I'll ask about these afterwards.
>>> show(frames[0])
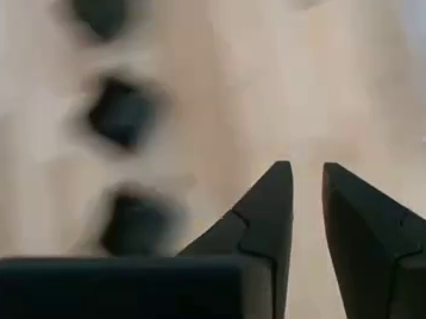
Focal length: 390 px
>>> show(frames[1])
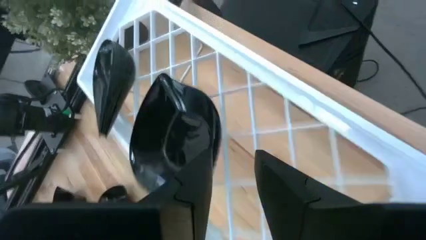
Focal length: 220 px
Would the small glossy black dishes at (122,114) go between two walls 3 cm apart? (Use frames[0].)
No.
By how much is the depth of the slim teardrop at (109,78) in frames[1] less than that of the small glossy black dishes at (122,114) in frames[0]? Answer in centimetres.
25.4 cm.
